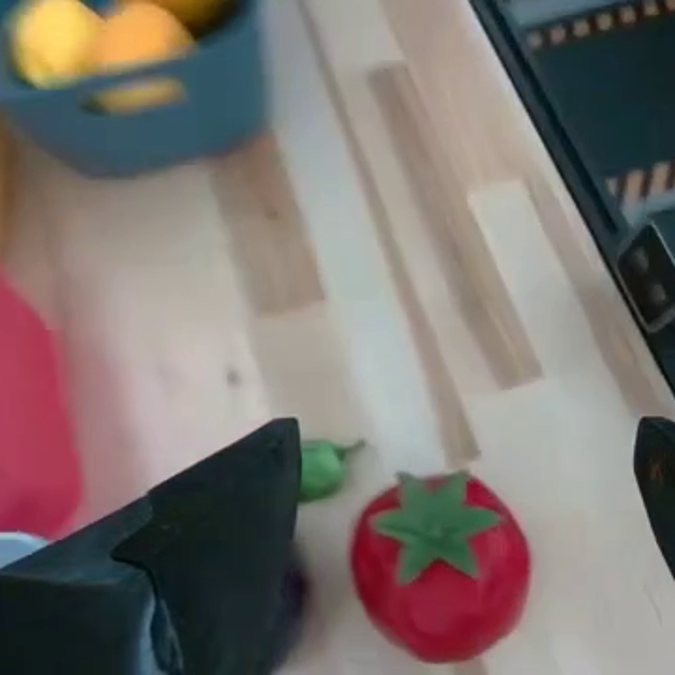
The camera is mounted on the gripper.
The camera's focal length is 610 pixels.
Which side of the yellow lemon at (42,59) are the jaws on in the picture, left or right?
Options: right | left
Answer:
right
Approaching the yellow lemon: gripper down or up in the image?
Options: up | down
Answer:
up
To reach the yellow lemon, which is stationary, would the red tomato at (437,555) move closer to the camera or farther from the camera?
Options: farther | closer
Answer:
farther
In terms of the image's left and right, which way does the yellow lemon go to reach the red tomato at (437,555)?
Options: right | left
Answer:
right
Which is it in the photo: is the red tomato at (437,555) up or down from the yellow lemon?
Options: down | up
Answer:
down
